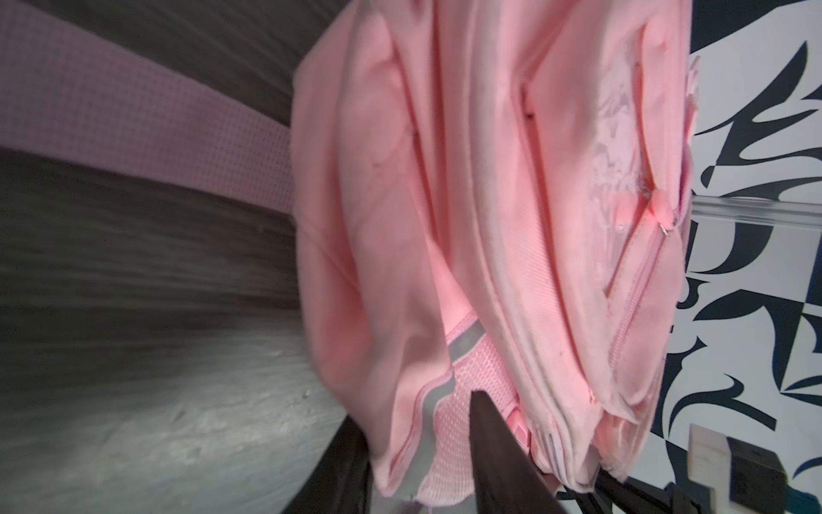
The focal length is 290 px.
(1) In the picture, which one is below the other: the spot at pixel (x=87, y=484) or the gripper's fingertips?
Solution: The spot at pixel (x=87, y=484).
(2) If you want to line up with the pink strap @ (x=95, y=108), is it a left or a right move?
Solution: Left.
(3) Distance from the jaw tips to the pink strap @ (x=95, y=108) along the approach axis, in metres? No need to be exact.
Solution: 0.01 metres.
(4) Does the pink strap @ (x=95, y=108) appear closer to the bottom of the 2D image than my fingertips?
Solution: No.
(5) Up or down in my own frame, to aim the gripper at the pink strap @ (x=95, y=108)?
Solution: Up.
